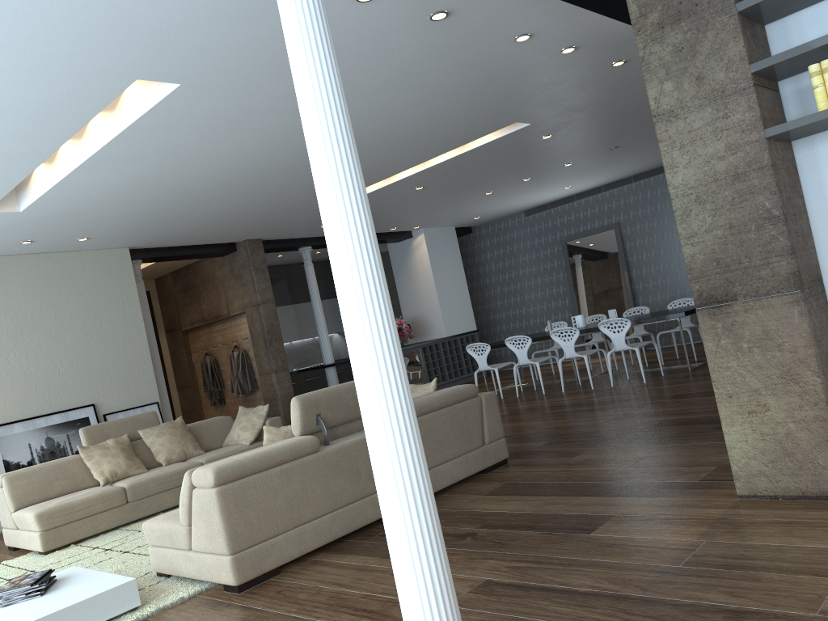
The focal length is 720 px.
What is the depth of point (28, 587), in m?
4.113
